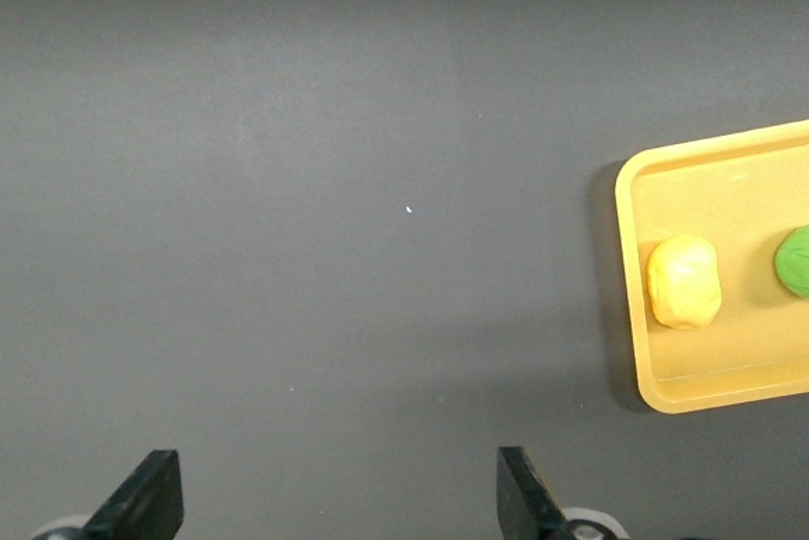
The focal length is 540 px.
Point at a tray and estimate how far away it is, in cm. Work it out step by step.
Location: (738, 189)
Edge pixels: (714, 139), (744, 400)
Size in the image = sqrt((744 - 714)**2 + (400 - 139)**2) = 263 px
Physical size ~ 26.4 cm
Distance from the camera = focal length * physical size / size in the image = 540 * 26.4 / 263 = 54.2 cm
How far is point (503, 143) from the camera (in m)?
0.54
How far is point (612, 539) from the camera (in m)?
0.10
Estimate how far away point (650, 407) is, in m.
0.57
